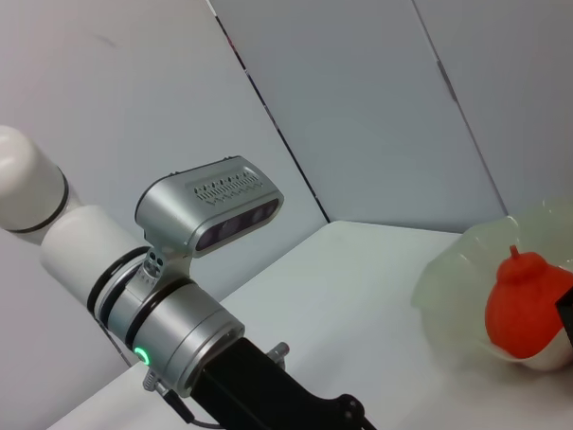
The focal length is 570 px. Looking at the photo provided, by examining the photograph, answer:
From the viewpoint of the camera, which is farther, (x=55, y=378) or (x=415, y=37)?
(x=55, y=378)

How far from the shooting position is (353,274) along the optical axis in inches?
30.00

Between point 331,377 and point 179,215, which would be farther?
point 331,377

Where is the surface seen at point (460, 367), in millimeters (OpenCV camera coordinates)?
(149, 131, 490)

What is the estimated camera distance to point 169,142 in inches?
35.02

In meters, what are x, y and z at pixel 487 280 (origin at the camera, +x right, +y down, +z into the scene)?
(0.189, 0.062, 0.539)

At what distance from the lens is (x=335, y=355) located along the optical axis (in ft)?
1.98

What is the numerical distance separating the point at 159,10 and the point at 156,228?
2.069 feet

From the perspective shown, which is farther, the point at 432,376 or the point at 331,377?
the point at 331,377

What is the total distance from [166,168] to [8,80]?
241mm

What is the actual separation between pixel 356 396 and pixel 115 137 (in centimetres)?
53.6

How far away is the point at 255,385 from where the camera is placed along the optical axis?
336mm

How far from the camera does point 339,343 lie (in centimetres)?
62.4

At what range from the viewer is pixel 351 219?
0.94 metres

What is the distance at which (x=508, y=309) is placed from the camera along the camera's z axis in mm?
435

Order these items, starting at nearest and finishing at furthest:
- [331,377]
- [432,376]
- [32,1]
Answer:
[432,376] < [331,377] < [32,1]

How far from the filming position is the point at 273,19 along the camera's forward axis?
79.3cm

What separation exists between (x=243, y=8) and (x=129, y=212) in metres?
0.35

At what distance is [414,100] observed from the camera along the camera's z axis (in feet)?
2.16

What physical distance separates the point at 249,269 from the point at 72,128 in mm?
350

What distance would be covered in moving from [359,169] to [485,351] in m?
0.40

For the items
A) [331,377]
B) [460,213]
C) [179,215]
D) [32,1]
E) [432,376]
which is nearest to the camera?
[179,215]

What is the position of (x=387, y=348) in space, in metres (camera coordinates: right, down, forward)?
(0.101, 0.132, 0.569)
